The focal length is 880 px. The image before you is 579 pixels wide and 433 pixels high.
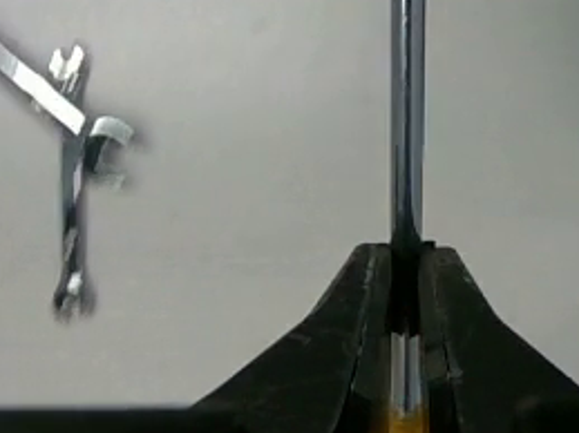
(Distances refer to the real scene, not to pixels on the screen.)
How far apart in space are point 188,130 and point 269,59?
43 millimetres

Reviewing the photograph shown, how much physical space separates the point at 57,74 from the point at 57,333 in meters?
0.104

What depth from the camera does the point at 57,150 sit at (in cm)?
36.7

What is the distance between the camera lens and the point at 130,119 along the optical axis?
360 millimetres

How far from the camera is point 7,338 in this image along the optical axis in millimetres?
376

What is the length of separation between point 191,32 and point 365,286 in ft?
0.835

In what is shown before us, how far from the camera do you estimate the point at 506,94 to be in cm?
32.7

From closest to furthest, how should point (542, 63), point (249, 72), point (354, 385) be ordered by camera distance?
point (354, 385) → point (542, 63) → point (249, 72)

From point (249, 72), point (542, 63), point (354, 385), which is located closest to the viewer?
point (354, 385)

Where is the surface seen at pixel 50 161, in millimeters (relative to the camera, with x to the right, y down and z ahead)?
(-95, -23, 368)

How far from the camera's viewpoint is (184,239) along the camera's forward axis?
35.8 centimetres

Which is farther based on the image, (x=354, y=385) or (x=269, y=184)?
(x=269, y=184)

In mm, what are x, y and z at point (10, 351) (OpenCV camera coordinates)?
(-111, 54, 376)

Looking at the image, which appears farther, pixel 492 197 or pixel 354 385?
pixel 492 197

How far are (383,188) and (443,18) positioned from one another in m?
0.070

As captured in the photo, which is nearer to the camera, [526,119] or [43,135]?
[526,119]

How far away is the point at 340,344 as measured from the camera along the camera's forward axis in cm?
10.0

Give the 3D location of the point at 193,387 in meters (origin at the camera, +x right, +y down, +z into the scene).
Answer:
(-0.037, 0.067, 0.360)

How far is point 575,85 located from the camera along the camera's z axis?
1.055 feet

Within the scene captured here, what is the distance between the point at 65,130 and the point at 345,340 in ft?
0.934

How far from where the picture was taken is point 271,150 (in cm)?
34.8

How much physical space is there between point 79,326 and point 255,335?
7.2 cm

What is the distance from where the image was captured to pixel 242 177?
351 millimetres
